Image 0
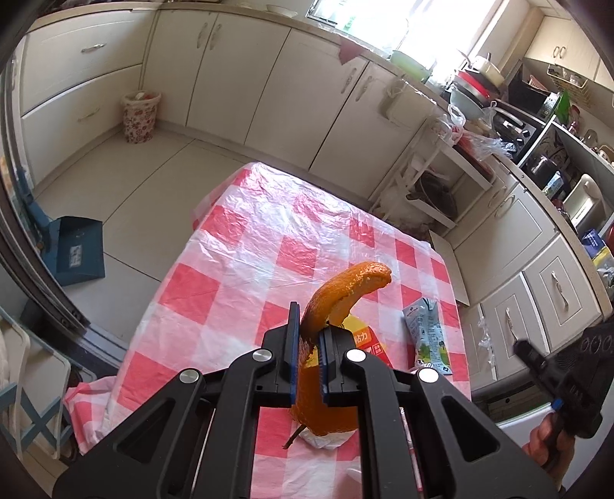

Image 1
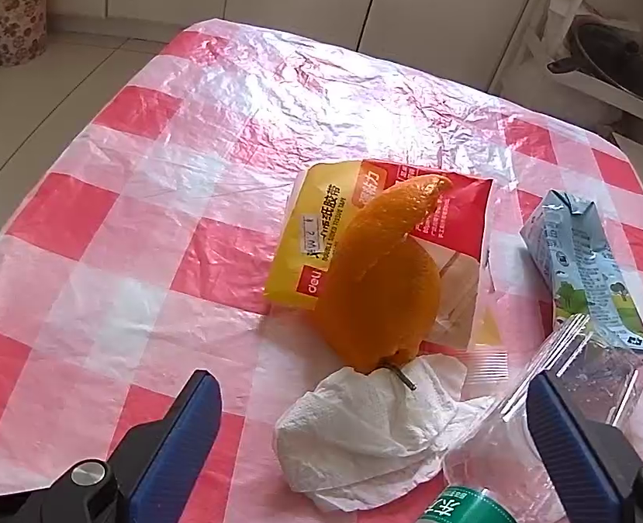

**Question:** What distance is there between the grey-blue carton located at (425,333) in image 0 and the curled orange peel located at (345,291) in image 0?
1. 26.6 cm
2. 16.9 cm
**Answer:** 1. 26.6 cm

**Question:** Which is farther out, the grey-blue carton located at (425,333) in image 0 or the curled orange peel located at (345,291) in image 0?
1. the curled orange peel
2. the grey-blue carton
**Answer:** 2. the grey-blue carton

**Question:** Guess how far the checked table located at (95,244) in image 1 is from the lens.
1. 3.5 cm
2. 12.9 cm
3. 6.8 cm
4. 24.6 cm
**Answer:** 4. 24.6 cm

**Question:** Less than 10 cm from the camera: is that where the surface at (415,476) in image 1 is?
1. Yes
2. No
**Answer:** 2. No

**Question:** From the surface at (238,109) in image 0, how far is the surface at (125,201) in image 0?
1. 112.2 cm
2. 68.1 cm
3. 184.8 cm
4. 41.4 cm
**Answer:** 2. 68.1 cm

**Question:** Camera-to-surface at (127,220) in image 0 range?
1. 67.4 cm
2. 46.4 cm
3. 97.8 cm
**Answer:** 1. 67.4 cm

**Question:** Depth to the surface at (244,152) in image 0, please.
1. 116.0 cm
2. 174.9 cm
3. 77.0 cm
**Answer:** 1. 116.0 cm

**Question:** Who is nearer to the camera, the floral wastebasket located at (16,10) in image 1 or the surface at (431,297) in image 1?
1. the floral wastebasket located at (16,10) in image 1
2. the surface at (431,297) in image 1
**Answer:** 2. the surface at (431,297) in image 1

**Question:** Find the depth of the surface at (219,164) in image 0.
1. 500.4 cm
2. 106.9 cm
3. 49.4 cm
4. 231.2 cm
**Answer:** 2. 106.9 cm

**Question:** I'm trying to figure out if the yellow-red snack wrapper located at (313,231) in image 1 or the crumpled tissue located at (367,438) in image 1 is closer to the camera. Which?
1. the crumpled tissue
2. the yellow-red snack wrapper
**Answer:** 1. the crumpled tissue

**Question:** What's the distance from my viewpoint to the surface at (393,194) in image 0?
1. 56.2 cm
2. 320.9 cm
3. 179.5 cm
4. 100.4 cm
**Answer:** 4. 100.4 cm

